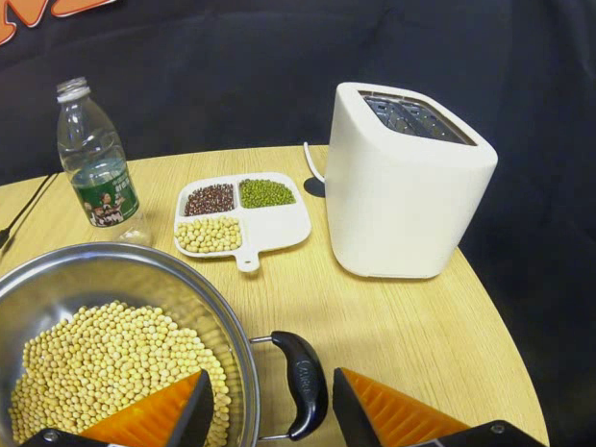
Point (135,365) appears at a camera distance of 18.4 centimeters.
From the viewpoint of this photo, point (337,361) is 22.6 centimeters away.
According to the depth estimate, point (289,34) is 45.3 centimeters from the camera.
